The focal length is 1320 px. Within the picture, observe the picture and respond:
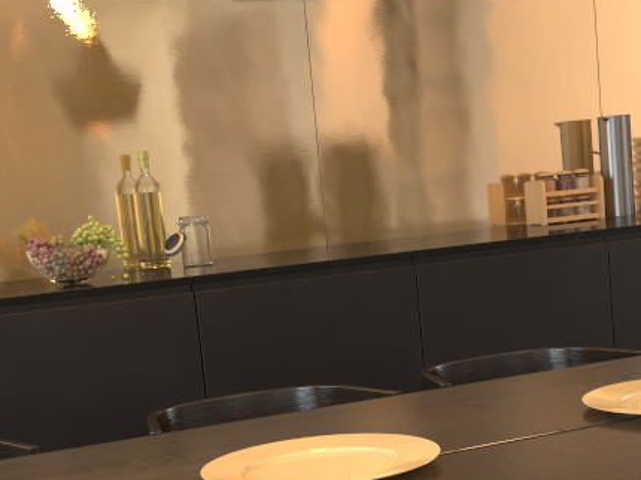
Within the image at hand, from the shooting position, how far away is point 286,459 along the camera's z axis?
6.65ft

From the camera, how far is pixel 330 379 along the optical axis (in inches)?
139

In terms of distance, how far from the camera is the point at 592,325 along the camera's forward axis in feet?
12.6

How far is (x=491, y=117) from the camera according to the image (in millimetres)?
4500

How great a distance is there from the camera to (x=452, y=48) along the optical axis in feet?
14.6

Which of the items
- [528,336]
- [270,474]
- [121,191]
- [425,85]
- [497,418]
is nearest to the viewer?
[270,474]

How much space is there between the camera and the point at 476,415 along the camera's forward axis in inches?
88.5

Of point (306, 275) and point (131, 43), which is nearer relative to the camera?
point (306, 275)

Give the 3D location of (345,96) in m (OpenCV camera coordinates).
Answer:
(0.08, -0.45, 4.31)

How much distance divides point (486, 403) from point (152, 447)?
0.60 metres

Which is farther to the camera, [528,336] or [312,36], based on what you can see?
[312,36]

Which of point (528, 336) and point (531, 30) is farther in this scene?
point (531, 30)

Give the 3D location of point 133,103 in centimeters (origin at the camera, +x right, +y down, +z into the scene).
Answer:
(-56, -40, 406)

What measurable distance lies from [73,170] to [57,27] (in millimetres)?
410

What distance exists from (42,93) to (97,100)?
160mm

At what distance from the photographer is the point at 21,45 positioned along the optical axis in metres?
3.94

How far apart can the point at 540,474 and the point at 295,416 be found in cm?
72

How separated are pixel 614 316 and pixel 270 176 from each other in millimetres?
1163

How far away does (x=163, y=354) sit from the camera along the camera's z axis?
3.37 meters

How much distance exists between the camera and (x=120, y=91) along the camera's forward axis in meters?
4.04

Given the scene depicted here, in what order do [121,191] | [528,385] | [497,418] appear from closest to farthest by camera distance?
[497,418]
[528,385]
[121,191]

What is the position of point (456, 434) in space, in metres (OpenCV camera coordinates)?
(0.22, 0.31, 2.10)

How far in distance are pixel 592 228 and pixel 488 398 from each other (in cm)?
160
